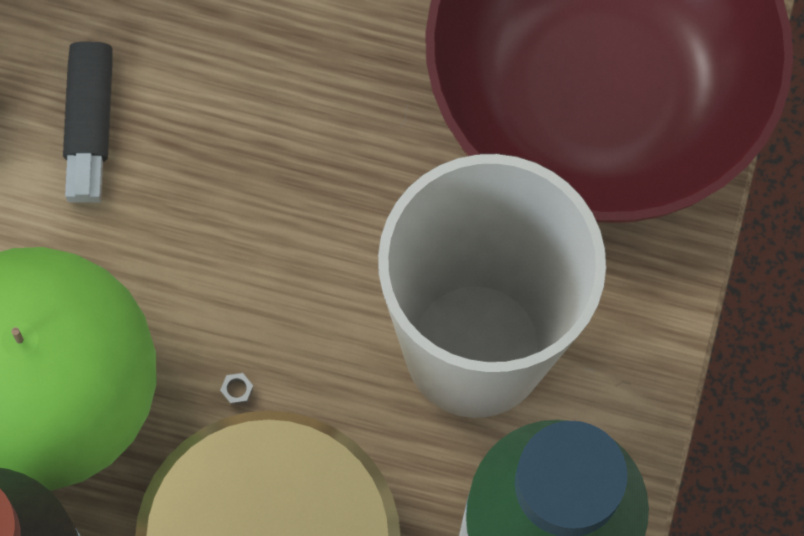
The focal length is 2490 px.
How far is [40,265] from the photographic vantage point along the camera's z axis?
0.788 metres

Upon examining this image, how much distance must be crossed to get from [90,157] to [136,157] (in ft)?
0.063

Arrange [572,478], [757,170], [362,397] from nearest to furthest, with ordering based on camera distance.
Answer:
[572,478] → [362,397] → [757,170]

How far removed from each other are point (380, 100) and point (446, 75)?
1.25 inches

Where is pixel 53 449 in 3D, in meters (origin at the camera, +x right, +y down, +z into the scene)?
(-0.109, 0.057, 0.777)

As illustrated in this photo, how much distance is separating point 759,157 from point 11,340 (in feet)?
3.037

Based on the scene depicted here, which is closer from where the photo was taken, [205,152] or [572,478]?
[572,478]

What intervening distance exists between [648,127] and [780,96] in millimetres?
52

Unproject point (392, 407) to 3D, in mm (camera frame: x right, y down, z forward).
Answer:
(-3, 47, 843)

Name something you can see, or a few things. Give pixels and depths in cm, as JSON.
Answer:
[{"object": "bowl", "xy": [615, 91], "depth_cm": 87.4}, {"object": "bottle", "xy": [557, 485], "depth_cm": 68.0}]

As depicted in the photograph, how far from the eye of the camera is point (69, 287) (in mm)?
783

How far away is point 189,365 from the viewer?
0.846 m

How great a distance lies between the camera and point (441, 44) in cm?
85.4

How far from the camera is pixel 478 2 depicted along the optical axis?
0.870 m

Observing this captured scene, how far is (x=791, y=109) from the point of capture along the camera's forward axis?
163.2 centimetres

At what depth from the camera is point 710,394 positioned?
62.02 inches

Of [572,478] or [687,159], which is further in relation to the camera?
[687,159]

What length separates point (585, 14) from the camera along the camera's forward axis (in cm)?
88.2
